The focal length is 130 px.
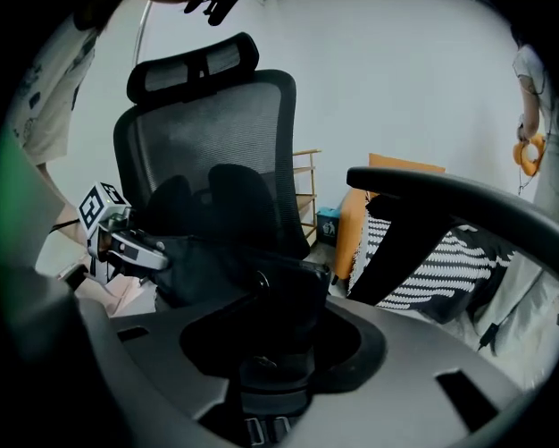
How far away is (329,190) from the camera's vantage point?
1.16 metres

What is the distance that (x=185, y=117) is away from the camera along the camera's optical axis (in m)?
0.24

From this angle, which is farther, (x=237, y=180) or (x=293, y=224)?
(x=293, y=224)

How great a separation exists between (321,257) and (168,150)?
112.3 centimetres

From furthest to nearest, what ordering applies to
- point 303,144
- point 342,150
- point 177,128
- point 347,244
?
point 303,144, point 342,150, point 347,244, point 177,128

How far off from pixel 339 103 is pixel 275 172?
1075 millimetres

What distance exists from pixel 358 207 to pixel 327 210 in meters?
0.58

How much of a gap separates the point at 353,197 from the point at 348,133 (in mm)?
614

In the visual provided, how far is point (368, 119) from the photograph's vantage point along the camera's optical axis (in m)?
0.75

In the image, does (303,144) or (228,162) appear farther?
(303,144)

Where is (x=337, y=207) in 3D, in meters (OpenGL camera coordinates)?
(0.532, 0.149, -1.181)

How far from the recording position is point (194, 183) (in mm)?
287

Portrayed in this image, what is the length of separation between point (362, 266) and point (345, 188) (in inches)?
30.37

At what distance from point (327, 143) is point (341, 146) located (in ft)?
0.40

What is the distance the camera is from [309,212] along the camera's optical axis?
4.140 feet

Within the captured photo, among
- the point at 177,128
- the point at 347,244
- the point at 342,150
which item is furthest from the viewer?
the point at 342,150

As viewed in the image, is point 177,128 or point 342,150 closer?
point 177,128

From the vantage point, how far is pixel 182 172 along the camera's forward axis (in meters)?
0.28

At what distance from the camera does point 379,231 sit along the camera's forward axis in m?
0.59

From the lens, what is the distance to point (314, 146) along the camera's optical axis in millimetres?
1056

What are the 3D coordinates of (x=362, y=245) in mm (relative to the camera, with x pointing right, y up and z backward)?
(389, -100, -563)

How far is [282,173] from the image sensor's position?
0.31 m

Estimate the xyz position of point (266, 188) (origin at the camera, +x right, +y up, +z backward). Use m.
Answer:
(-0.031, 0.085, -0.313)
